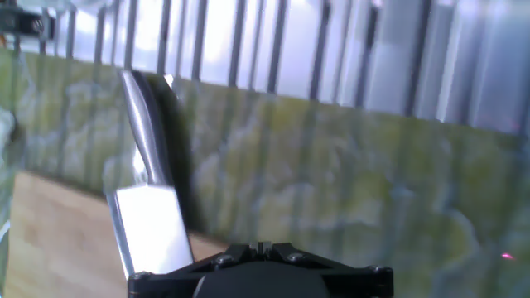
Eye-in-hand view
Judging by the image, which way, down or up, should the handle at column 142, row 107 go to reach the knife at column 150, row 230?
down
hey, quick one: which side does the handle at column 142, row 107 need to scoot toward to be centred horizontally in the picture?
right
If the fingers spread to 2 inches, is the handle at column 142, row 107 too wide for them?
No.
